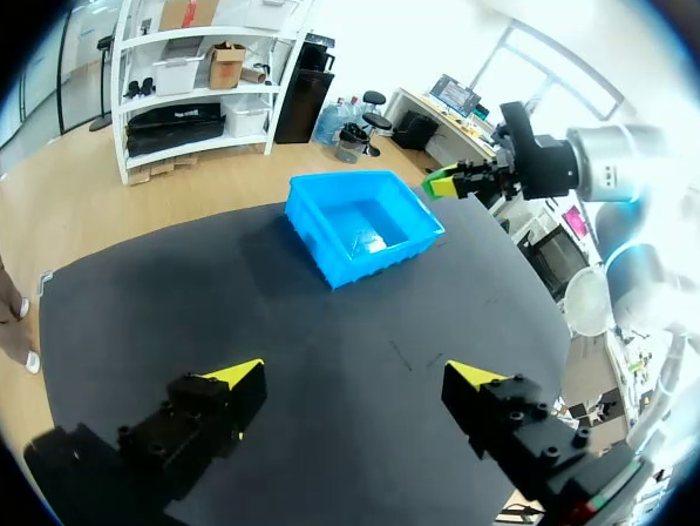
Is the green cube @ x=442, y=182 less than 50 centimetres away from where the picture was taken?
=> yes
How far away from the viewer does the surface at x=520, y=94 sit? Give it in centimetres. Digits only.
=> 214.5
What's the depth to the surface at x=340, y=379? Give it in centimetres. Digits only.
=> 26.4
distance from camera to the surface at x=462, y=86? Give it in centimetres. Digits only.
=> 213.2
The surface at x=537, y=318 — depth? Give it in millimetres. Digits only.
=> 525
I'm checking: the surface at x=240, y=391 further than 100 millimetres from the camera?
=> no
